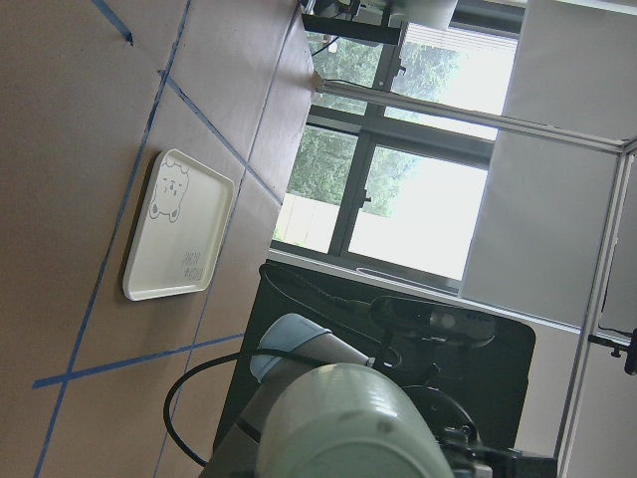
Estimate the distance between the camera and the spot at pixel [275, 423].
20.2 centimetres
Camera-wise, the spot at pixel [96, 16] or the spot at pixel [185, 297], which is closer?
The spot at pixel [96, 16]
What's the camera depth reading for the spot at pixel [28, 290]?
45.8 centimetres
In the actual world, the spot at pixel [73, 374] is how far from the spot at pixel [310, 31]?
100.8 centimetres
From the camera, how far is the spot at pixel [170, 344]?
83.8 centimetres
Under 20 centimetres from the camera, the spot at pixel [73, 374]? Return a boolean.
False
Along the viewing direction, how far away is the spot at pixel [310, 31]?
121.8 centimetres
